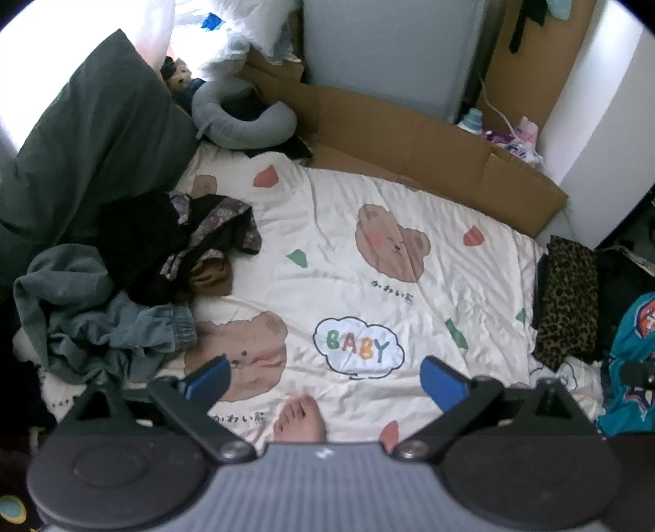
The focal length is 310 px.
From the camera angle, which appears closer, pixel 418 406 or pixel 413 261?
pixel 418 406

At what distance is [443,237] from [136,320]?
2.465 feet

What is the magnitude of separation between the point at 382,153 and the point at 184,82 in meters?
0.642

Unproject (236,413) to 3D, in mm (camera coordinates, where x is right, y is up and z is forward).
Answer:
(-178, -251, 536)

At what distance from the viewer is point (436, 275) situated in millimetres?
686

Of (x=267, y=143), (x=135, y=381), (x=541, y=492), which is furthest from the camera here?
(x=267, y=143)

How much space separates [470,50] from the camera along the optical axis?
51.2 cm

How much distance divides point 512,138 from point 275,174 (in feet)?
2.171

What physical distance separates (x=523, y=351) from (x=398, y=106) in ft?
2.286

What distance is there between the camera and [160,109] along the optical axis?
0.597 m

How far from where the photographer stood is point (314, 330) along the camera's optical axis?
619 mm

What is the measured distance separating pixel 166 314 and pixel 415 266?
56.3cm

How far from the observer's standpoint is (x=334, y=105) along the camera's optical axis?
2.570 feet

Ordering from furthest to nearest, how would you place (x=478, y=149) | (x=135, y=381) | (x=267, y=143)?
(x=267, y=143) → (x=478, y=149) → (x=135, y=381)

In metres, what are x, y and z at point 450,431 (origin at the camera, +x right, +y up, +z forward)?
(0.031, -0.037, 0.064)

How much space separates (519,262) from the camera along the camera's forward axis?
69.0cm

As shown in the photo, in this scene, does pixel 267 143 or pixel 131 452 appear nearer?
pixel 131 452

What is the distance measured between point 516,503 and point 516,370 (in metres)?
0.676

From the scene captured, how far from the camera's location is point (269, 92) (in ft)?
2.622

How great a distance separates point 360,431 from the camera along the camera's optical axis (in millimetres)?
532

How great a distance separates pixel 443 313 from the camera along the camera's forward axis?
25.16 inches

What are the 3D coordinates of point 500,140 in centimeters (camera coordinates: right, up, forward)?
(47.4, 39.3, 64.6)
